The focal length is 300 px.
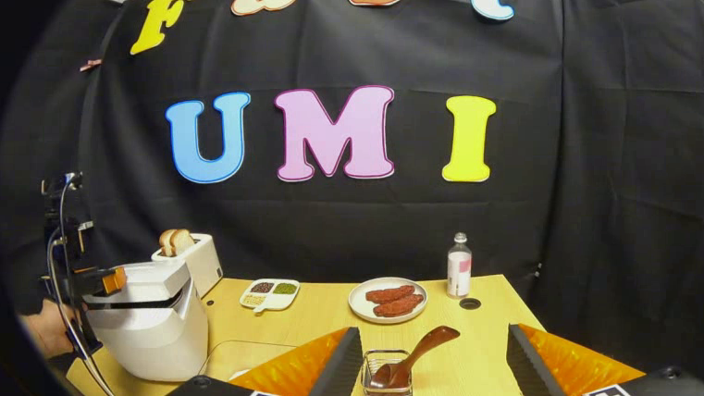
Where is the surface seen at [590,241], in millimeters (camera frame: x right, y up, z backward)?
(715, -159, -678)

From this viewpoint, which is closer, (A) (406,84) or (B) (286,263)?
(A) (406,84)

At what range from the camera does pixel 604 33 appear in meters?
0.537

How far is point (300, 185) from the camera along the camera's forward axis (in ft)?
2.959

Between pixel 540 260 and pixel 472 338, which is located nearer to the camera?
pixel 472 338

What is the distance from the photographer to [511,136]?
81.7 centimetres

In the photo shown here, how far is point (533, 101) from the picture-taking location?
78.5cm

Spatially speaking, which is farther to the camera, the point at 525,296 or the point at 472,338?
the point at 525,296

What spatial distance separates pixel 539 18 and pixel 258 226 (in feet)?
4.184

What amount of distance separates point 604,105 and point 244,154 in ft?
3.703

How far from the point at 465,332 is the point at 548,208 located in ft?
2.012

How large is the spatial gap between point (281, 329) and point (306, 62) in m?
0.828

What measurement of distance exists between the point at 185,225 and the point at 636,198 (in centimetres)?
140.3

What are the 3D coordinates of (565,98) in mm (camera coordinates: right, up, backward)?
(693, 396, -753)

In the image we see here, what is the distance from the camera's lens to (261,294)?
2.535ft

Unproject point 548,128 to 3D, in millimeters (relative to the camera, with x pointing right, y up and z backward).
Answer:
(633, 272, -797)

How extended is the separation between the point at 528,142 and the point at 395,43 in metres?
0.561

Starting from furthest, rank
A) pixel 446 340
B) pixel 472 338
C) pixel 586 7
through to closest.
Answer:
1. pixel 586 7
2. pixel 472 338
3. pixel 446 340

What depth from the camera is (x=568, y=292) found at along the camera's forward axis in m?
0.747

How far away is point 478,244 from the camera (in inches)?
35.33

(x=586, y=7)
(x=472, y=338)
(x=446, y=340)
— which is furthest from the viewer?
(x=586, y=7)

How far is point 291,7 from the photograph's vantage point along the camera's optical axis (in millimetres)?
780

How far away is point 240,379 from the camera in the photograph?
93mm
